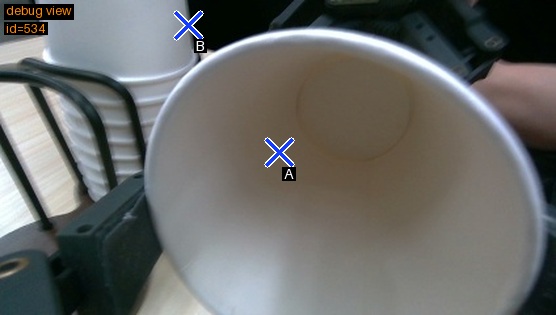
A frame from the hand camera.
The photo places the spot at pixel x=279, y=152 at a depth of twelve centimetres.
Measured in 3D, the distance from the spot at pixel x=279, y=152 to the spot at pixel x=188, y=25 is thirteen centimetres.
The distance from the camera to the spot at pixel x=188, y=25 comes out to nineteen centimetres.
